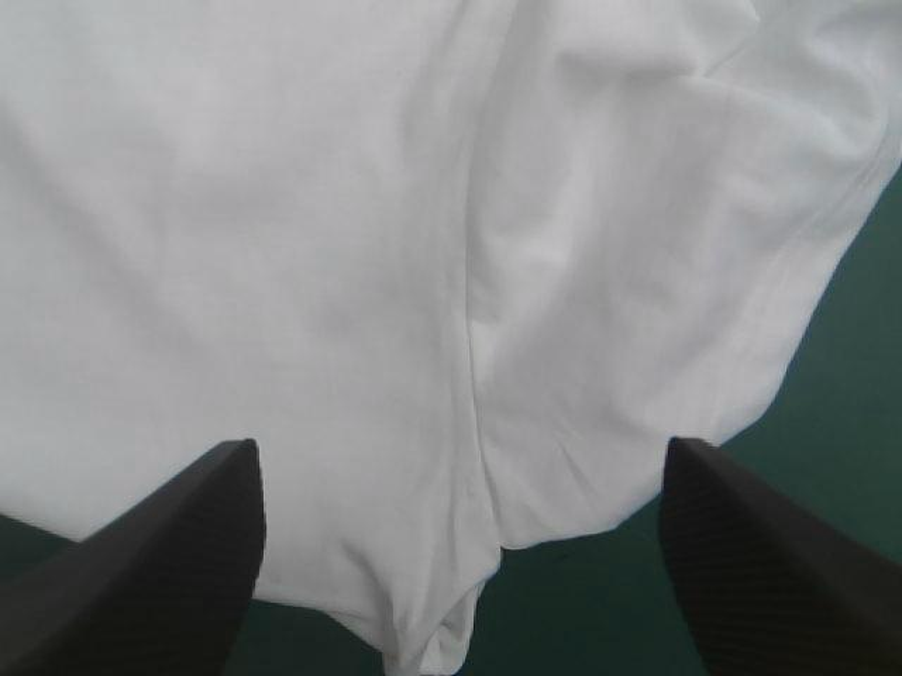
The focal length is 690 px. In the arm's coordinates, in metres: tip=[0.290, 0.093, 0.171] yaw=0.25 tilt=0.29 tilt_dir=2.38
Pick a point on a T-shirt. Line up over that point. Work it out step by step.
T-shirt: pixel (458, 252)
Where the gripper would land: (500, 373)
Offset right in the image ≈ -0.013 m
Offset up in the image ≈ 0.036 m
Image right, in the arm's axes = (cos(yaw), sin(yaw)) = (cos(0.25), sin(0.25)) = (0.969, 0.247)
Image up, in the arm's axes = (-sin(yaw), cos(yaw)) = (-0.247, 0.969)
Move = offset right * image right + offset up * image up = -0.013 * (0.969, 0.247) + 0.036 * (-0.247, 0.969) = (-0.021, 0.032) m
Target = tip + move = (0.290, 0.093) + (-0.021, 0.032) = (0.269, 0.125) m
Distance to move = sqrt((-0.021)^2 + 0.032^2) = 0.038 m
Lined up to begin with (within 0.02 m)? 0.038 >= 0.02, so no
